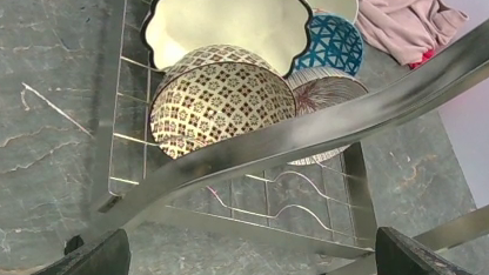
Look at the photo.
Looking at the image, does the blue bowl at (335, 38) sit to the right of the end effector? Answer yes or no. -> yes
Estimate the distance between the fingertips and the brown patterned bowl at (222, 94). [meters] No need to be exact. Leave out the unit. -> 0.23
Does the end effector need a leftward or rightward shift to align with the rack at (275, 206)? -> right
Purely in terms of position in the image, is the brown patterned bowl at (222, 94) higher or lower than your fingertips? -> higher
